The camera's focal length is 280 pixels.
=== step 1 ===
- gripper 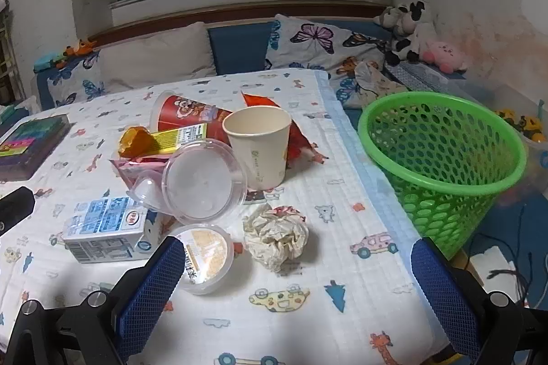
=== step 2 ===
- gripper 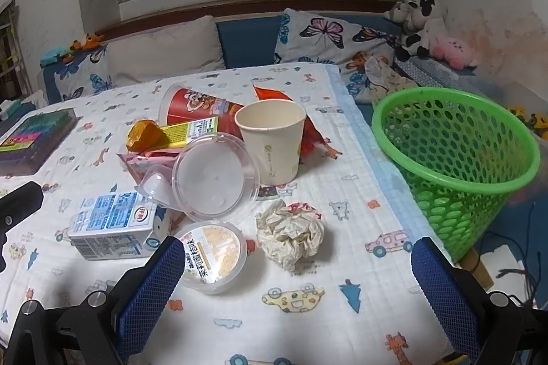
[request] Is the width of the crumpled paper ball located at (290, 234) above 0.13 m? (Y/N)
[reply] N.
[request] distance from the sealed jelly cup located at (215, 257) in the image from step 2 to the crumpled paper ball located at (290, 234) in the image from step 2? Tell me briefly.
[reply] roughly 0.066 m
